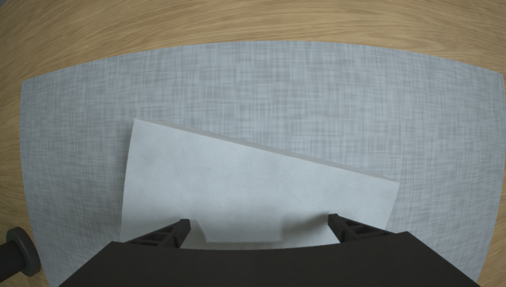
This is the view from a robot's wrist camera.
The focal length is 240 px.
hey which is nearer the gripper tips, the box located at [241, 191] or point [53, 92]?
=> the box
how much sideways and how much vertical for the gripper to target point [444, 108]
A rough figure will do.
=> right: 20 cm; up: 9 cm
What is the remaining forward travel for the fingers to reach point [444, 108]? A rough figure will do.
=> ~5 cm
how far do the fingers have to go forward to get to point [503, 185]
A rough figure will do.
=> ~4 cm
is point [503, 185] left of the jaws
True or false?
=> false
